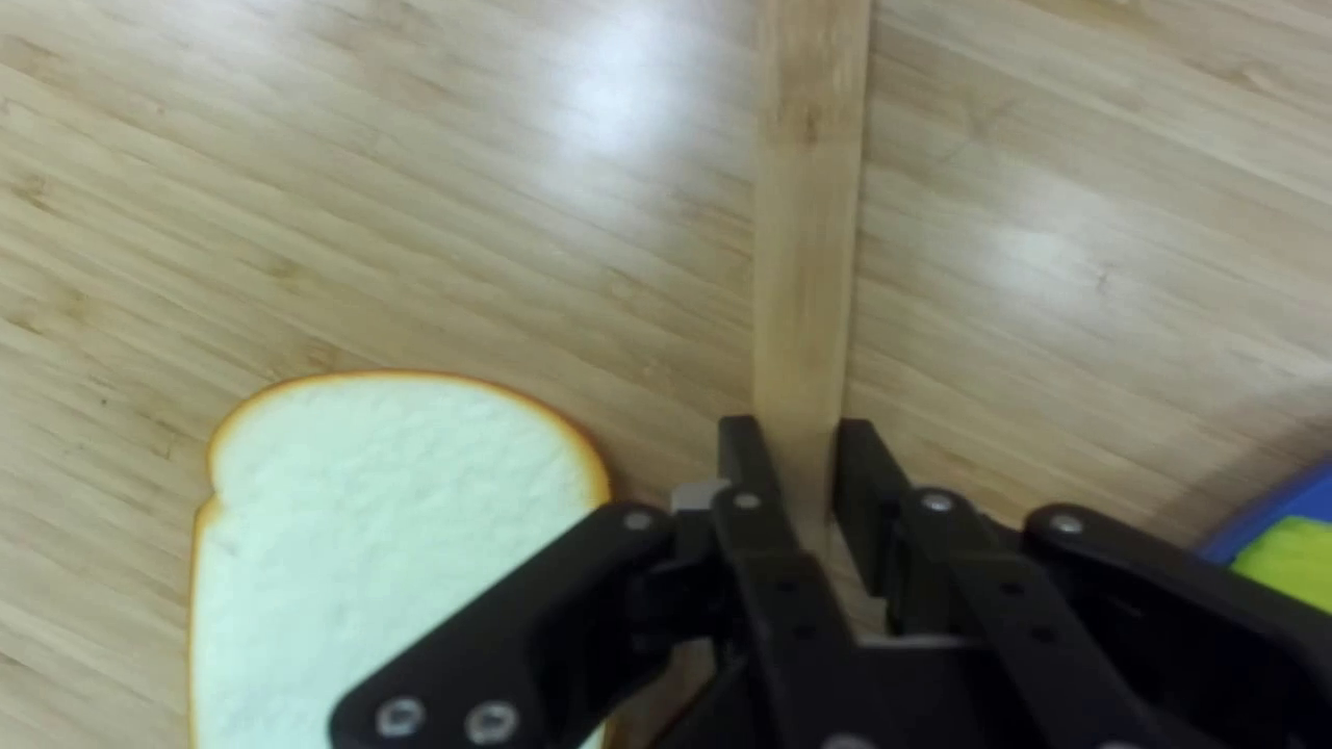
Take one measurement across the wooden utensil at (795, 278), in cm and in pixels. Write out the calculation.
Actual span ≈ 2.1 cm
Opposite edges: (752, 276), (853, 281)
Apparent span = √((853 - 752)² + (281 - 276)²) = 101 px
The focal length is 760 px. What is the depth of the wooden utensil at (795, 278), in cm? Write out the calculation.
Distance = focal length · actual span / apparent span = 760 · 2.1 / 101 = 15.8 cm
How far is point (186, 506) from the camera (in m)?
0.204
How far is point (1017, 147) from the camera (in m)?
0.174
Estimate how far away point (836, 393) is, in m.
0.166
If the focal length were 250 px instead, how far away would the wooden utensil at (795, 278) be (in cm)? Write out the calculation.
Distance = focal length · actual span / apparent span = 250 · 2.1 / 101 = 5.2 cm
